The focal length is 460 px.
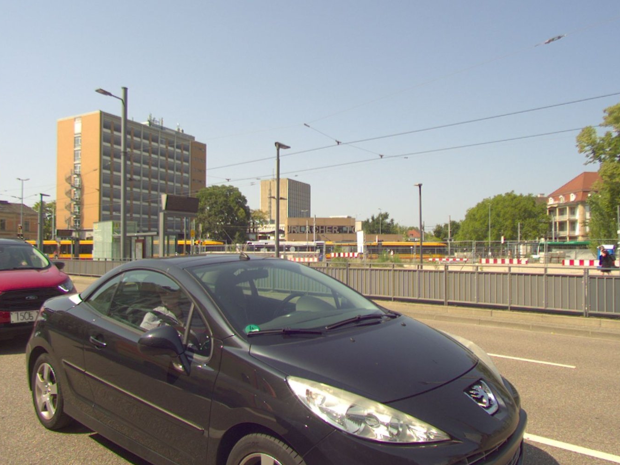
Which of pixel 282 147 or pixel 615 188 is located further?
pixel 615 188

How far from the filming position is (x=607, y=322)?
28.5 ft

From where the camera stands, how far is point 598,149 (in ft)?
179

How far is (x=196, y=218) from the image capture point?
20.2 m

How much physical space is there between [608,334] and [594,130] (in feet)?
187

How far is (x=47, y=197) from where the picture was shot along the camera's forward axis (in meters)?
28.0

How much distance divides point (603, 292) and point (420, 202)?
14.2 m

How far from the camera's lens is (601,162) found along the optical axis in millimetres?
54267

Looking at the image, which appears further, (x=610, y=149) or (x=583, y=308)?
(x=610, y=149)

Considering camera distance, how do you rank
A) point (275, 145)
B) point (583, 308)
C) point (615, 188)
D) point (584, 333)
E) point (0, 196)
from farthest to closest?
1. point (615, 188)
2. point (0, 196)
3. point (275, 145)
4. point (583, 308)
5. point (584, 333)

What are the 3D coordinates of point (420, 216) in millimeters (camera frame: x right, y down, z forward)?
(5418, -767, 22888)

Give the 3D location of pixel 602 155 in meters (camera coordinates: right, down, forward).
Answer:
(34.12, -8.71, 55.01)

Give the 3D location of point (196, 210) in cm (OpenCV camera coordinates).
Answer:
(-498, -92, 2014)

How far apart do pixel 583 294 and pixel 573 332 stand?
875mm

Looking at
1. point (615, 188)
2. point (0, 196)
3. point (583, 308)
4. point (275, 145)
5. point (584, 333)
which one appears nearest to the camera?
point (584, 333)

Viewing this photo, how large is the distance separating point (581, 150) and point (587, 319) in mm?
53864

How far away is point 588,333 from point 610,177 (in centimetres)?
5197

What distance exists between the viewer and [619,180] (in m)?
53.0

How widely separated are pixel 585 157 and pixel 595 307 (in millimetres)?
54274

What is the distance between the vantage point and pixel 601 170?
2037 inches

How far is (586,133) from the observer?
55918 mm

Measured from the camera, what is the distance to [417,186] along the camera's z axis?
2286 cm

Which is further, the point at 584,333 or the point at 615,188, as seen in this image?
the point at 615,188
